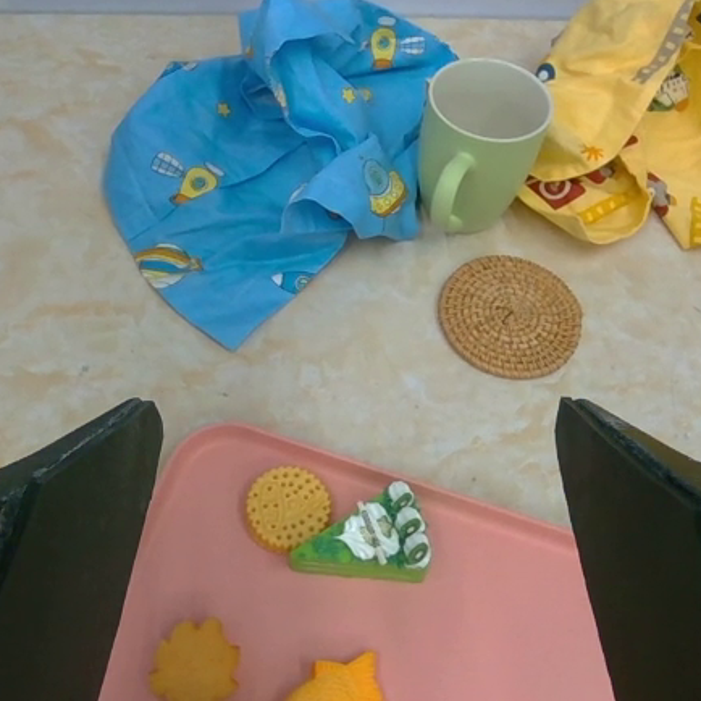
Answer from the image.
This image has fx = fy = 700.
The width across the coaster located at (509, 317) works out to 3.9 inches.
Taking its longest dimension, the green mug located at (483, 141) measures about 4.7 inches.
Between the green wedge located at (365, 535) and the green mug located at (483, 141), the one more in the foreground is the green wedge.
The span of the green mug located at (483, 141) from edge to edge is 3.0 inches.
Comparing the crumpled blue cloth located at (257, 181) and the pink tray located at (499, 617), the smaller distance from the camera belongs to the pink tray.
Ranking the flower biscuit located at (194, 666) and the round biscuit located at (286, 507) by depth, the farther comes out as the round biscuit.
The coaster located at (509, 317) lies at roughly 18.7 inches from the camera.
